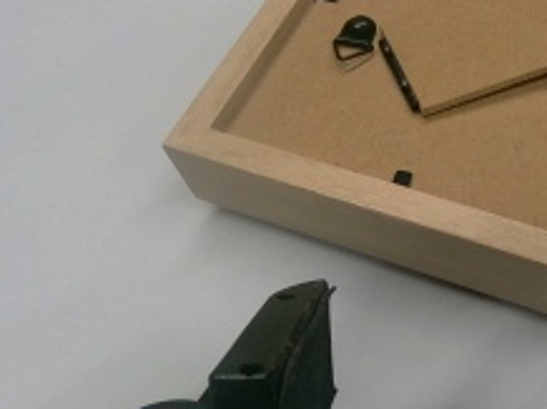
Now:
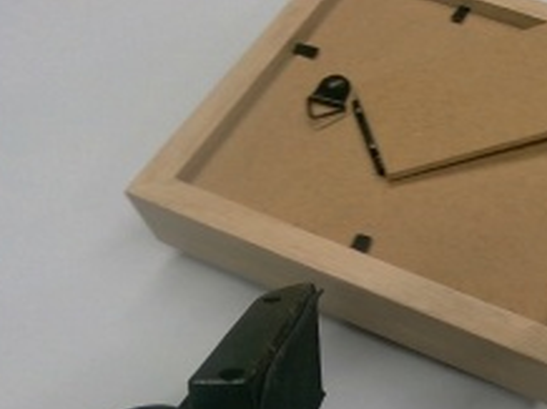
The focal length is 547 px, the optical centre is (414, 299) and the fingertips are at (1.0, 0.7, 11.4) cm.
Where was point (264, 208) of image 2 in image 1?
[302, 151]
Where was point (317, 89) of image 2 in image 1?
[342, 31]
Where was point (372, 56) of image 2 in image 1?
out of view
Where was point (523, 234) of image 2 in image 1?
out of view
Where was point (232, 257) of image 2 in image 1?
[272, 204]
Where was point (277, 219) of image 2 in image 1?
[316, 161]
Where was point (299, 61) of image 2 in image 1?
[321, 5]
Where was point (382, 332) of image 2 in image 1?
[423, 269]
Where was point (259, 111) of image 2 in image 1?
[286, 58]
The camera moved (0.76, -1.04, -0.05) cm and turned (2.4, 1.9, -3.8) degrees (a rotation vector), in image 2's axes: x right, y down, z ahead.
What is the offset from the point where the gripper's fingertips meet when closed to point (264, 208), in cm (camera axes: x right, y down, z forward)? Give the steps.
Same point in image 1: (302, 151)
Lens distortion: small
With the camera's turn undone = (302, 151) rotated by (-2.4, -1.9, 3.8) degrees = (294, 167)
Parallax in y = 167 − 208 = -41 px
Pixels from centre = 167 − 299 = -132 px
Depth = (focal length × move down − pixels from centre × move ahead) / parallax = (547 × (-1.04) − (-132) × (-0.05)) / (-41) = (-568.88 − 6.6) / (-41) = -575.48 / (-41) = 14.0 cm
Right of the camera = (x − centre x) × depth / focal length = (264 − 414) × 14.0 / 547 = -3.8 cm
Down from the camera = (y − centre y) × depth / focal length = (208 − 299) × 14.0 / 547 = -2.3 cm
Offset = (right, down, depth) − fingertips = (-3.8, -2.3, 14.0) − (1.0, 0.7, 11.4) = (-4.8, -3.0, 2.6) cm
Between the fingers? no
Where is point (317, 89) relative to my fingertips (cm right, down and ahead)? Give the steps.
Same point in image 1: (342, 31)
Lens distortion: small
With the camera's turn undone = (342, 31) rotated by (-2.4, -1.9, 3.8) degrees = (342, 53)
Parallax in y = 53 − 89 = -36 px
Pixels from centre = 53 − 299 = -246 px
Depth = (focal length × move down − pixels from centre × move ahead) / parallax = (547 × (-1.04) − (-246) × (-0.05)) / (-36) = (-568.88 − 12.3) / (-36) = -581.18 / (-36) = 16.1 cm
Right of the camera = (x − centre x) × depth / focal length = (317 − 414) × 16.1 / 547 = -2.9 cm
Down from the camera = (y − centre y) × depth / focal length = (89 − 299) × 16.1 / 547 = -6.2 cm
Offset = (right, down, depth) − fingertips = (-2.9, -6.2, 16.1) − (1.0, 0.7, 11.4) = (-3.9, -6.9, 4.7) cm
Between the fingers? no
